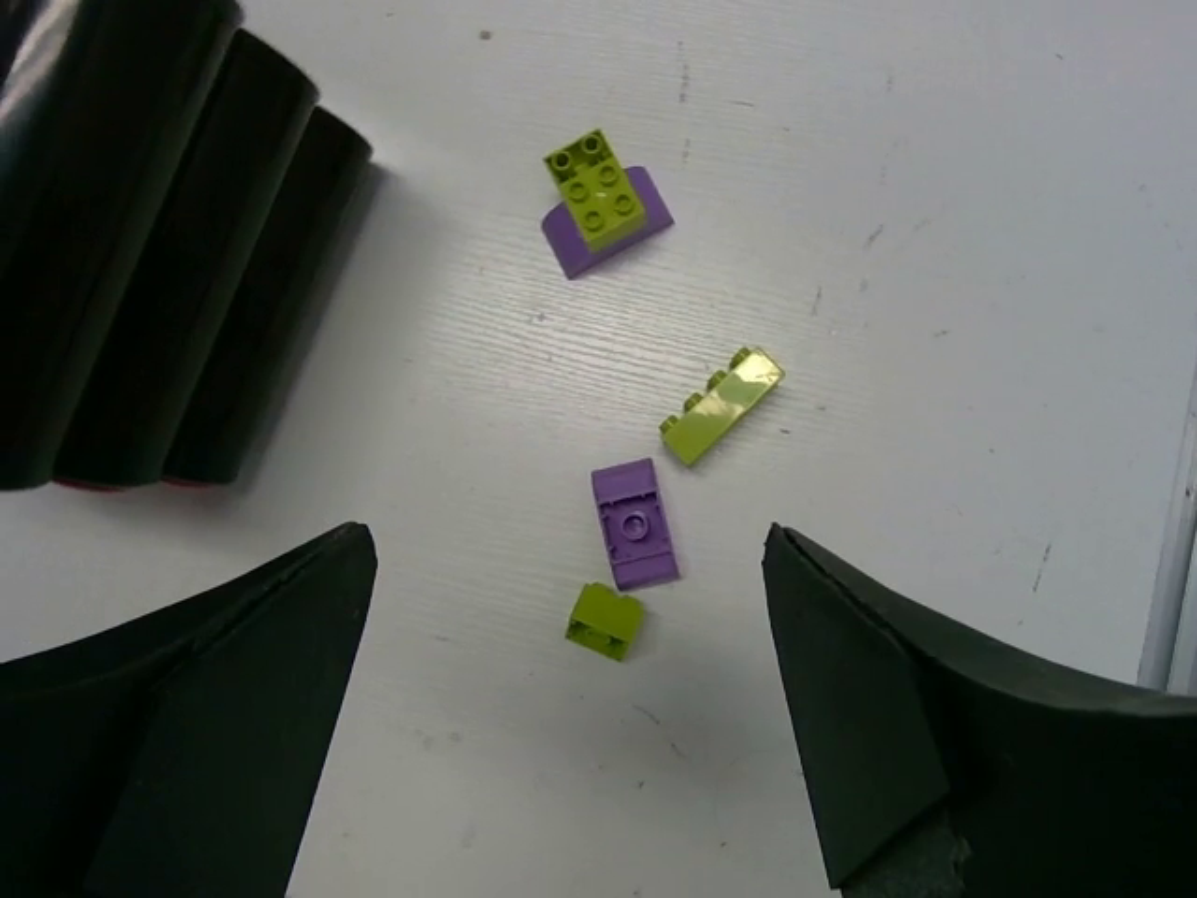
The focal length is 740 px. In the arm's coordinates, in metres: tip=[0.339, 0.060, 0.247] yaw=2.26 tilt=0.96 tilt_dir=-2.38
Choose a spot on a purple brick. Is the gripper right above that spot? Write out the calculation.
Purple brick: pixel (636, 522)
Going straight down, the gripper lands at: (630, 522)
Offset right in the picture: about 0.004 m
Offset up in the picture: about 0.000 m
Picture right, in the arm's axes = (cos(yaw), sin(yaw)) = (cos(2.26), sin(2.26)) = (-0.636, 0.772)
Picture up, in the arm's axes = (-sin(yaw), cos(yaw)) = (-0.772, -0.636)
Move = offset right * picture right + offset up * picture up = 0.004 * (-0.636, 0.772) + 0.000 * (-0.772, -0.636) = (-0.003, 0.003) m
Goal = tip + move = (0.339, 0.060) + (-0.003, 0.003) = (0.336, 0.063) m
Distance to move = sqrt((-0.003)^2 + 0.003^2) = 0.004 m
Lined up (within 0.02 m)? 0.004 < 0.02, so yes
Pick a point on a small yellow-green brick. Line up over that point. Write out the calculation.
Small yellow-green brick: pixel (603, 620)
Going straight down, the gripper lands at: (630, 522)
Offset right in the picture: about -0.011 m
Offset up in the picture: about -0.047 m
Picture right, in the arm's axes = (cos(yaw), sin(yaw)) = (cos(2.26), sin(2.26)) = (-0.636, 0.772)
Picture up, in the arm's axes = (-sin(yaw), cos(yaw)) = (-0.772, -0.636)
Move = offset right * picture right + offset up * picture up = -0.011 * (-0.636, 0.772) + (-0.047) * (-0.772, -0.636) = (0.043, 0.021) m
Goal = tip + move = (0.339, 0.060) + (0.043, 0.021) = (0.382, 0.081) m
Distance to move = sqrt(0.043^2 + 0.021^2) = 0.048 m
Lined up to begin with (within 0.02 m)? 0.048 >= 0.02, so no
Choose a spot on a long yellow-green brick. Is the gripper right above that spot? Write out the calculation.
Long yellow-green brick: pixel (721, 405)
Going straight down, the gripper lands at: (630, 522)
Offset right in the picture: about 0.044 m
Offset up in the picture: about 0.055 m
Picture right, in the arm's axes = (cos(yaw), sin(yaw)) = (cos(2.26), sin(2.26)) = (-0.636, 0.772)
Picture up, in the arm's axes = (-sin(yaw), cos(yaw)) = (-0.772, -0.636)
Move = offset right * picture right + offset up * picture up = 0.044 * (-0.636, 0.772) + 0.055 * (-0.772, -0.636) = (-0.070, -0.001) m
Goal = tip + move = (0.339, 0.060) + (-0.070, -0.001) = (0.269, 0.059) m
Distance to move = sqrt((-0.070)^2 + (-0.001)^2) = 0.070 m
Lined up (within 0.02 m)? 0.070 >= 0.02, so no
